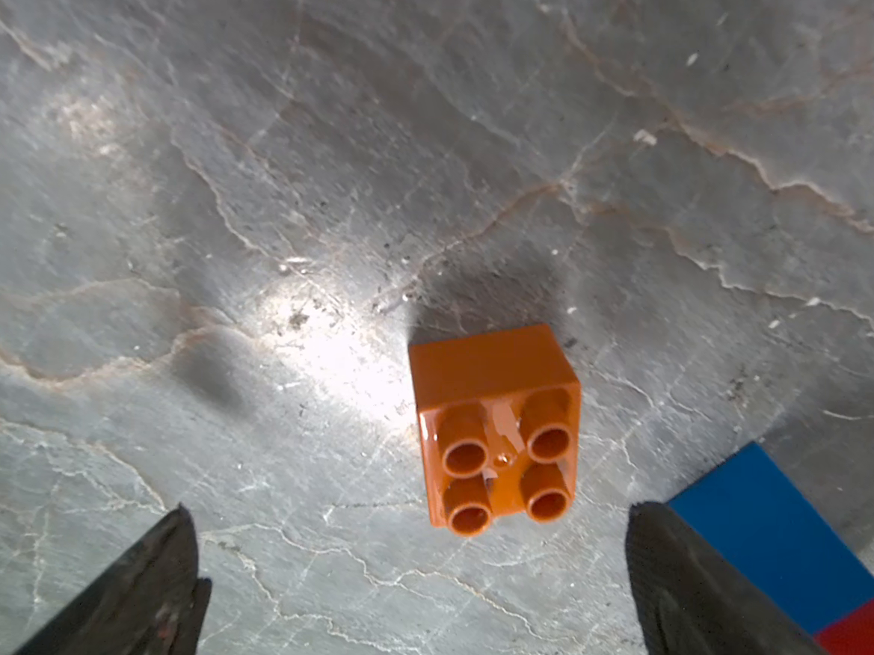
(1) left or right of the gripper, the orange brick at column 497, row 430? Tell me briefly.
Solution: Easy: right.
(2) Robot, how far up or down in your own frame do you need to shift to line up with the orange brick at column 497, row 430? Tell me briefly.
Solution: The orange brick at column 497, row 430 is 2 cm up.
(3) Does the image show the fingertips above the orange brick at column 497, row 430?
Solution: No.
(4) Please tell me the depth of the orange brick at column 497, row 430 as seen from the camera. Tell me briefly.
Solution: The camera is 10 cm from the orange brick at column 497, row 430.
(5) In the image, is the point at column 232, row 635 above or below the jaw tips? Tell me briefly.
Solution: The point at column 232, row 635 appears below the jaw tips in the image.
